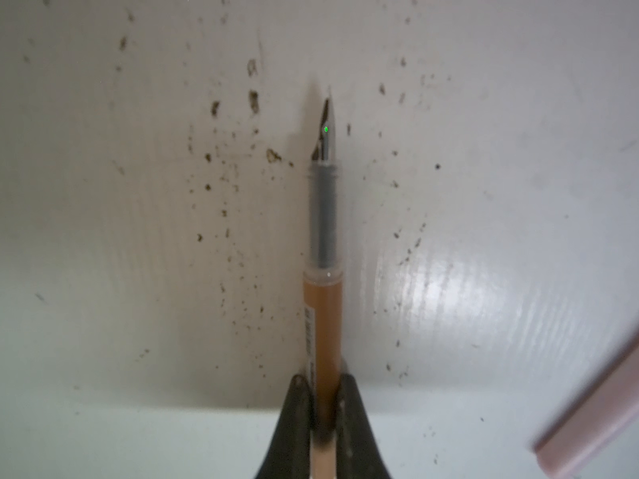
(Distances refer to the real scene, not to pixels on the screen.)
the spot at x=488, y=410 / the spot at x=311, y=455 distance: 6.6 cm.
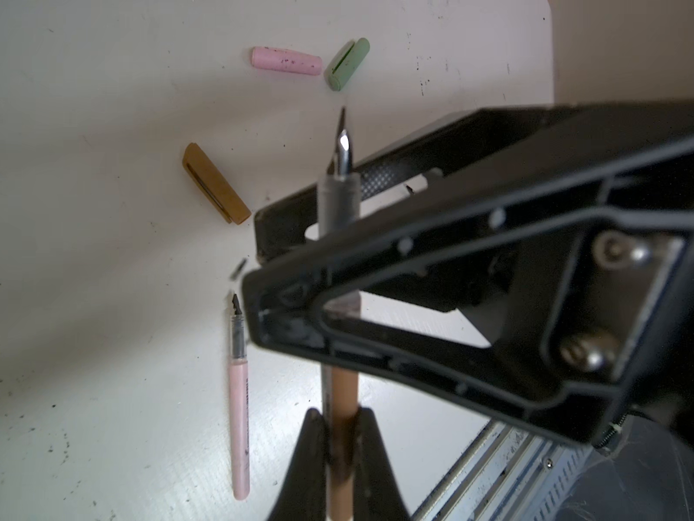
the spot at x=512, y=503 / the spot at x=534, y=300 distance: 34.3 cm.
